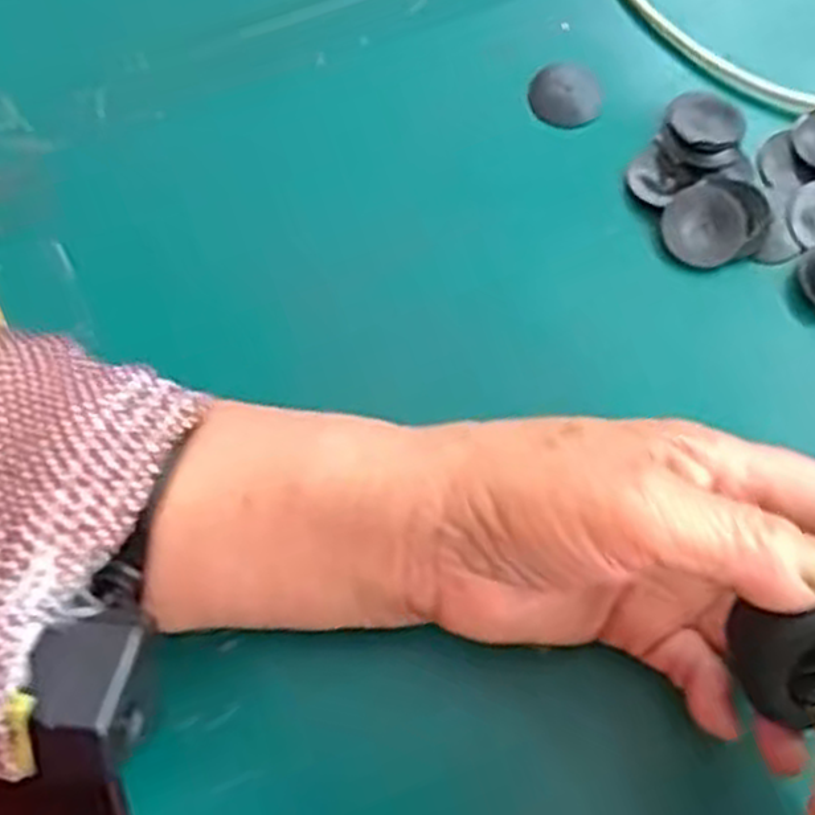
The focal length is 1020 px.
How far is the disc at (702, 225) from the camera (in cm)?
35.3
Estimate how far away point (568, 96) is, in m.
0.373
